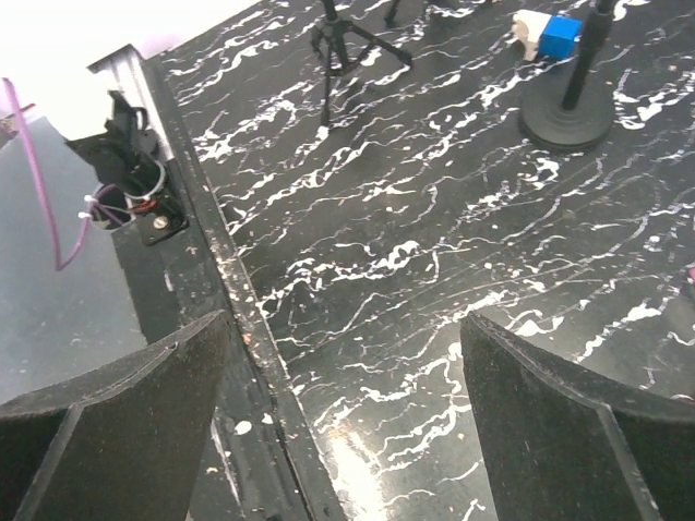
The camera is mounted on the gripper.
(1) Quick one: the point at [575, 503] nearer the lens than the point at [151, 281]?
Solution: Yes.
(2) Quick one: depth of the point at [33, 98]? Answer in cm.
Solution: 43.6 centimeters.
(3) What distance is there between the point at [151, 281] and the point at [336, 439]? Answer in cm.
Solution: 32.1 centimeters.
(4) Where along the depth axis is the point at [256, 330], counting from the camera? Answer in cm.
Solution: 51.2 centimeters.
(5) Quick check: how far is the point at [33, 98] from the point at [575, 503]? Answer in cm.
Solution: 55.4 centimeters.
